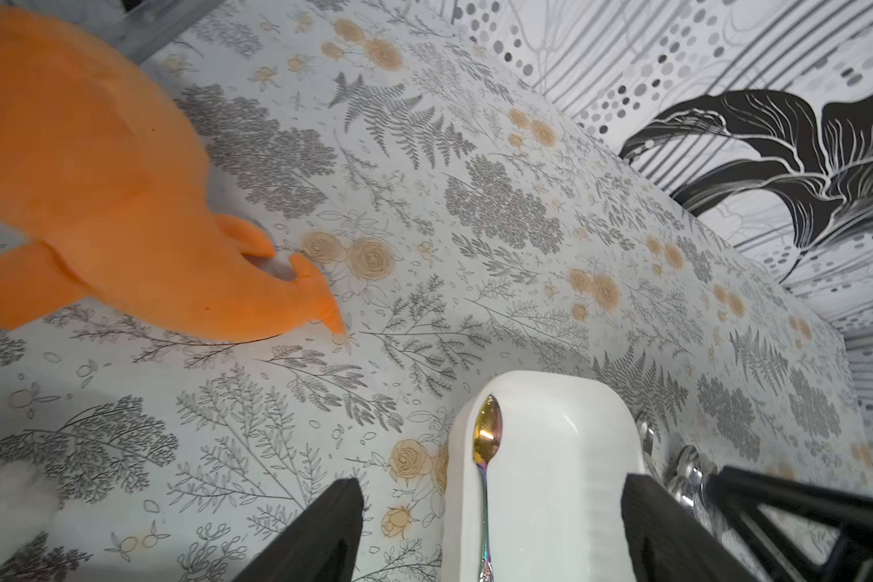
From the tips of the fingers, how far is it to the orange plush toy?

Approximately 9.5in

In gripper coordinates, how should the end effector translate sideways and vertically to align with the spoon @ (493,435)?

Right 0.2in, down 5.6in

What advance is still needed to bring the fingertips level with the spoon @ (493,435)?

Approximately 5.8in

